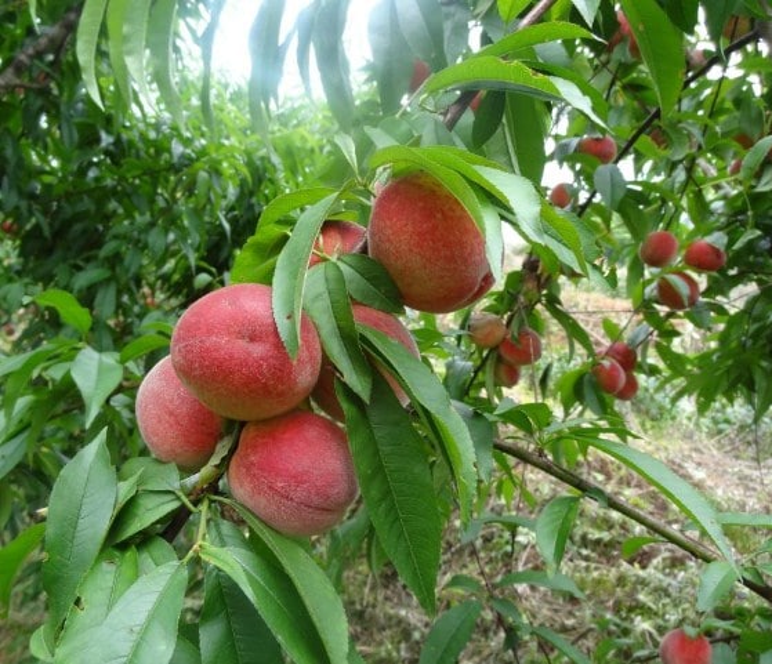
What gripper opening do I need for the green leaf at 395,485?
=> Roughly 3.2 cm.
width of the ripe peach at 243,355?
=> Roughly 6.6 cm.
What's the spatial distance between the ripe peach at 243,355 and the cluster of peaches at 301,387?
=> Roughly 3.0 cm.
Hey, how wide's the cluster of peaches at 301,387?
=> Roughly 10.8 cm.
Where along the depth axis is the ripe peach at 243,355, counting from the camera?
=> Roughly 47.6 cm.
From where this photo was taken, how far away is the green leaf at 395,485?
=> Roughly 47.7 cm.
